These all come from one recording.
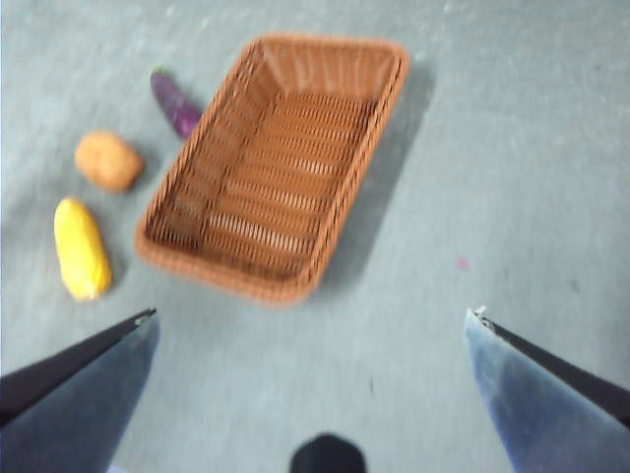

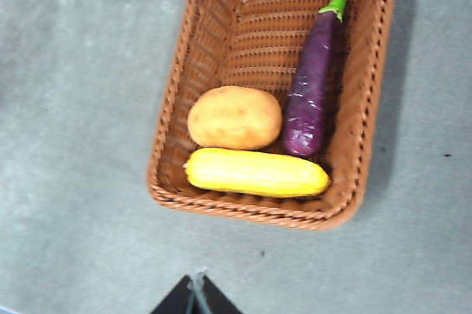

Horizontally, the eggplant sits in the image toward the right.
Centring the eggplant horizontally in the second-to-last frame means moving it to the right.
